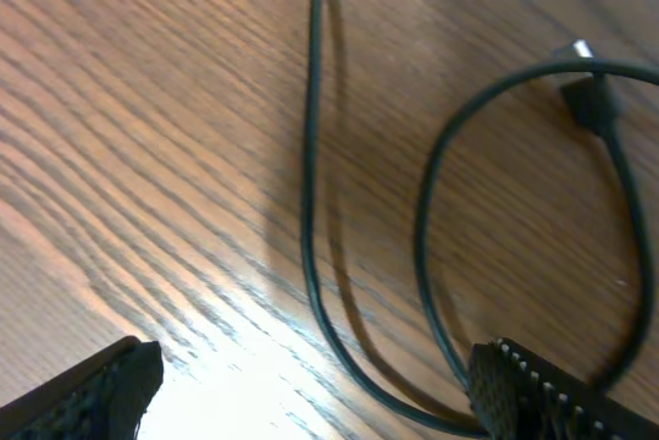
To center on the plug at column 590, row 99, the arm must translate right.
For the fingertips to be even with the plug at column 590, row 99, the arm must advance 0.083 meters.
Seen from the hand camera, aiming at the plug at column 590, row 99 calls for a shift up.
